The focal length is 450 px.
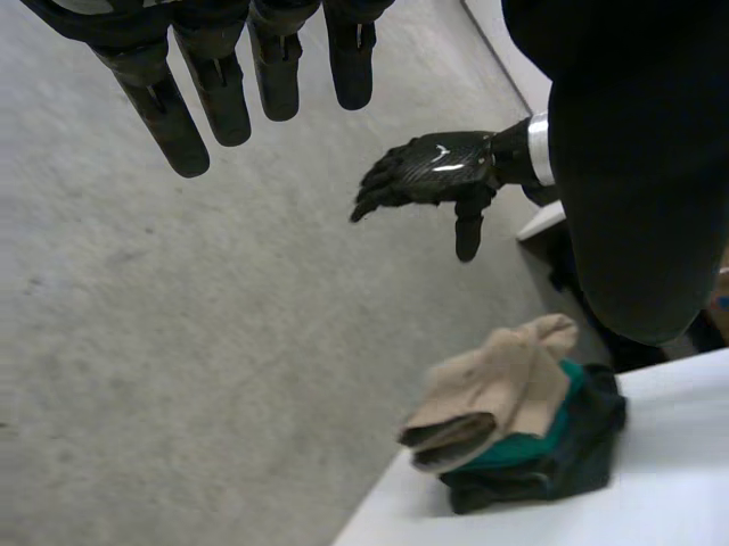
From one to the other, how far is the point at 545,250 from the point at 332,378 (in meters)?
1.31

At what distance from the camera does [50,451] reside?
53.6cm

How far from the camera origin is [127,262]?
2.258 feet

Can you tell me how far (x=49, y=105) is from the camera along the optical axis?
27.73 inches

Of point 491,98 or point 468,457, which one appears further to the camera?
point 491,98

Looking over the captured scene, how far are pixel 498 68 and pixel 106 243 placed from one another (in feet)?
7.49

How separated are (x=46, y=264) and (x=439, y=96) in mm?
1519

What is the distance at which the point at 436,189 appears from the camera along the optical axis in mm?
428

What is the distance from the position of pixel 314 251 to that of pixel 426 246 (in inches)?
16.24

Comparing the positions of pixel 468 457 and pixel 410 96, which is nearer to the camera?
pixel 468 457

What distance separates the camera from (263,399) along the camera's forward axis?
750 mm

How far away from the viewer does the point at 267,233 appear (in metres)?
0.90

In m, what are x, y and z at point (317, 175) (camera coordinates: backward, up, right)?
(-1.073, 0.243, -0.116)

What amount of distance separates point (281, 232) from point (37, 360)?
0.48 m

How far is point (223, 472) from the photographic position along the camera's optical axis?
2.163 ft

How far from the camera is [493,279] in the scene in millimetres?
1452

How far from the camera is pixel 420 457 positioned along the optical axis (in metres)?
0.59

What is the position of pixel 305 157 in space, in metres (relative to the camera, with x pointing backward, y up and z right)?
(-1.072, 0.287, -0.143)

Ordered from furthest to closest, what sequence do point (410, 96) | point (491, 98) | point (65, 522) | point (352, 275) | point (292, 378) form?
point (491, 98) > point (410, 96) > point (352, 275) > point (292, 378) > point (65, 522)

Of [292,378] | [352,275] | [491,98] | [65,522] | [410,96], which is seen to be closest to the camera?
[65,522]

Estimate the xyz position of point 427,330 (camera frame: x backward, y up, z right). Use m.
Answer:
(-1.121, -0.134, 0.155)

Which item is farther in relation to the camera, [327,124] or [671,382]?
[327,124]

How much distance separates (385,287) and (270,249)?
1.029 ft
